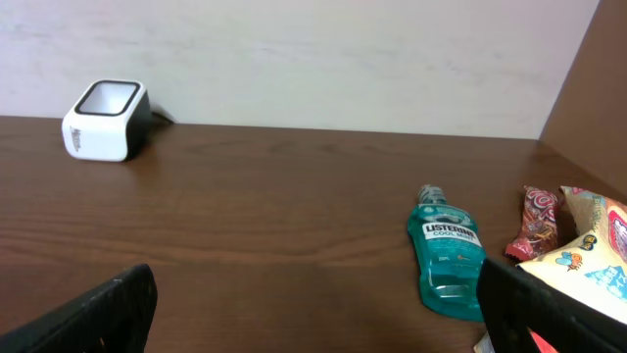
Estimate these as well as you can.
Depth-wise, along the approach, the snack bag @ (582,269) lies in front of the fingers by 0.141 metres.
The separation between the fingertips and the red snack packet @ (534,243) measures 0.350 metres.
In the gripper's forward direction, the gap from the tips to the teal mouthwash bottle @ (441,225) measures 0.214 metres.
In the photo, the snack bag @ (582,269) is found to the right of the gripper.
